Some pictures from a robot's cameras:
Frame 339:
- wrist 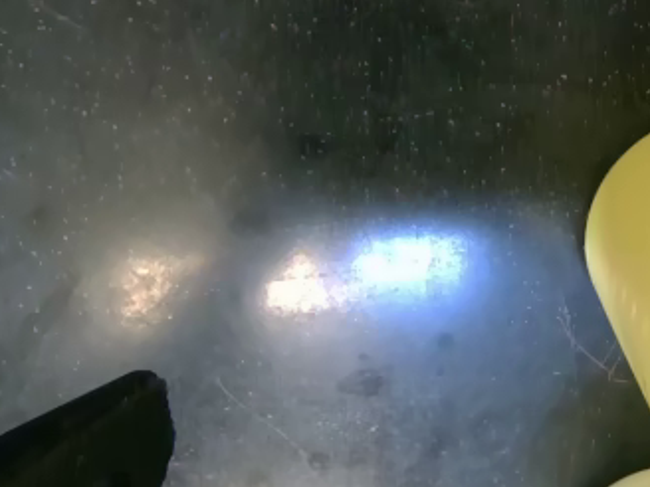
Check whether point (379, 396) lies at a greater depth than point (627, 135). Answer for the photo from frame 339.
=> yes
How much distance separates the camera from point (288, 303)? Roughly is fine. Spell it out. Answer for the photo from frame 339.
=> one hundred fifty-five millimetres
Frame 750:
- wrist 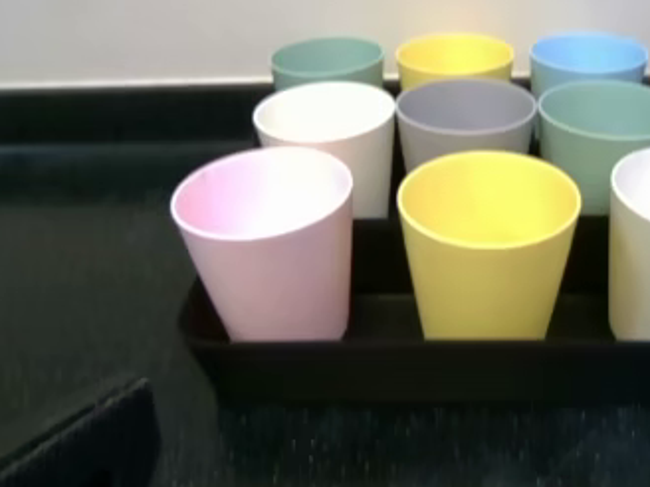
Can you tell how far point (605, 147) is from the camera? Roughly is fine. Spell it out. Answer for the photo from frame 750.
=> two hundred ninety-one millimetres
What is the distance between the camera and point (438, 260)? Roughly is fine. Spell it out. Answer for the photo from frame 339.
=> one hundred fifty-two millimetres
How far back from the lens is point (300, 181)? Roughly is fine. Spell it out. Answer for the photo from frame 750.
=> two hundred ninety-five millimetres
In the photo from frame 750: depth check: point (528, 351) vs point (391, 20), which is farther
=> point (391, 20)
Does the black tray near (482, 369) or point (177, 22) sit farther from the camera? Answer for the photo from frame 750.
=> point (177, 22)
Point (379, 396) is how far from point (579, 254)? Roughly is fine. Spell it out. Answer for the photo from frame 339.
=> sixty-two millimetres
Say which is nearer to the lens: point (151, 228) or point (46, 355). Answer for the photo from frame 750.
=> point (46, 355)
